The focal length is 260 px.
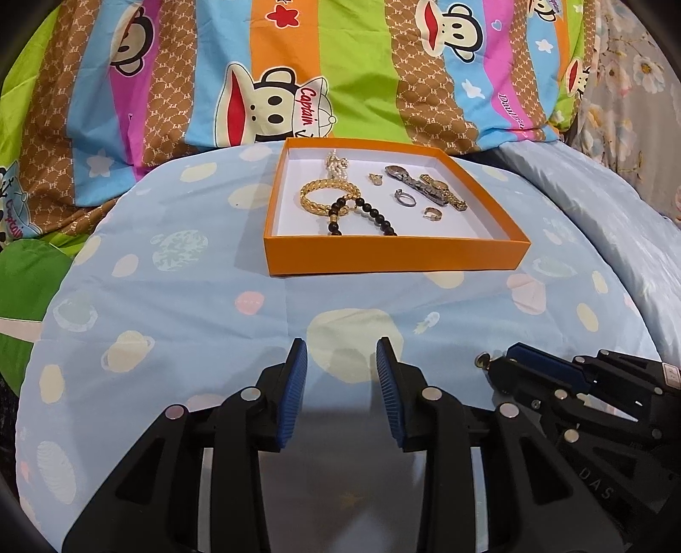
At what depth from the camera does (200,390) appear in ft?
0.380

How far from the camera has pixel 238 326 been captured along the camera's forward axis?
14.6 centimetres

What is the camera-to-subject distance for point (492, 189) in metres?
0.307

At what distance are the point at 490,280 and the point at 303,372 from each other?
15.8cm

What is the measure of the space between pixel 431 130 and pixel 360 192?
31.0cm

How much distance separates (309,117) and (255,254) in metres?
0.336

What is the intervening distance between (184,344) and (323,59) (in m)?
0.498

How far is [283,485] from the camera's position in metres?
0.089

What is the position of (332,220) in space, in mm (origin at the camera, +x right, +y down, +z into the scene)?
(-6, -43, 200)

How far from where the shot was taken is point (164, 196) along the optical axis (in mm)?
240

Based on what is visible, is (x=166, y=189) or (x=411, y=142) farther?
(x=411, y=142)

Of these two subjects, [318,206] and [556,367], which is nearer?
[556,367]

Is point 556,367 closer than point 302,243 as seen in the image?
Yes

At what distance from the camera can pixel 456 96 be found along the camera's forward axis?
42.8cm

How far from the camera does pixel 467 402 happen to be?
12.0 centimetres

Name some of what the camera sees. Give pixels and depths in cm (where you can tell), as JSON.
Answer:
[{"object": "gold bracelet", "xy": [323, 194]}, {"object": "striped monkey-print quilt", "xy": [340, 64], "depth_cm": 36.6}, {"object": "pale blue pillow", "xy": [616, 204]}, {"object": "orange box", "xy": [392, 252], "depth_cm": 16.6}, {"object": "black bead bracelet", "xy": [362, 215]}]

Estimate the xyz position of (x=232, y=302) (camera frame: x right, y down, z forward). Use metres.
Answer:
(-0.069, 0.016, 0.157)

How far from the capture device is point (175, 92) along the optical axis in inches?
13.34
